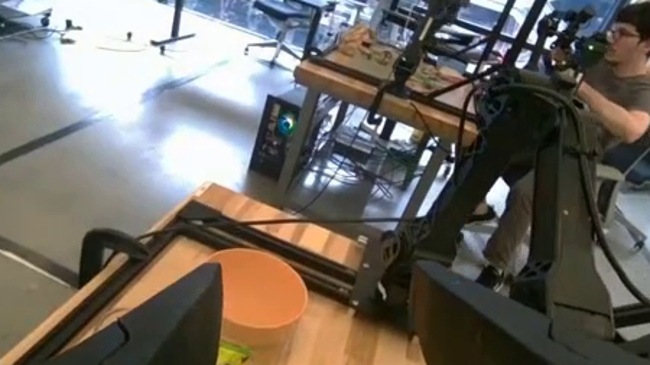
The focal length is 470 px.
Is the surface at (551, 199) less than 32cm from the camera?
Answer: Nope
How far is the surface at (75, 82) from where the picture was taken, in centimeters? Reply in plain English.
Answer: From where the picture was taken, the surface at (75, 82) is about 302.9cm away.
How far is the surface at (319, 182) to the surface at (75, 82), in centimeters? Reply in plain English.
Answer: Going straight from the surface at (319, 182) to the surface at (75, 82) covers 180.0cm.
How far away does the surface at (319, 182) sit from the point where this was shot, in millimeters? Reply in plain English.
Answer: The z-distance from the camera to the surface at (319, 182) is 2742mm.
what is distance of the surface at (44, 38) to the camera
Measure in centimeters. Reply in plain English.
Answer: The surface at (44, 38) lies at roughly 352.6cm from the camera.
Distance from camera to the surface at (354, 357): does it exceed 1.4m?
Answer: Nope
